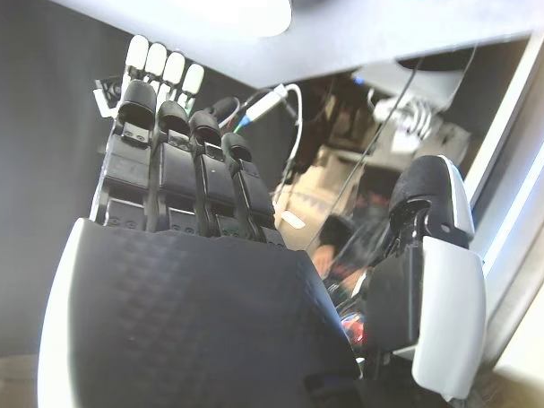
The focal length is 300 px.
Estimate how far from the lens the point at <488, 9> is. I'd say 0.249m.
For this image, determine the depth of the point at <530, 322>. It's about 0.358m away.
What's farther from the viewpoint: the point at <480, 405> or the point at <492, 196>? The point at <492, 196> is further.
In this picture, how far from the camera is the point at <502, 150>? It's about 0.444m away.
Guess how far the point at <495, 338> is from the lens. Somewhere near 0.383m.
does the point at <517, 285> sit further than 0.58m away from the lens no
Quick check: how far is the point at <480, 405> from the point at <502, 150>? That's roughly 0.370m.
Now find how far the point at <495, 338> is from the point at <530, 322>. That's roughly 0.049m.
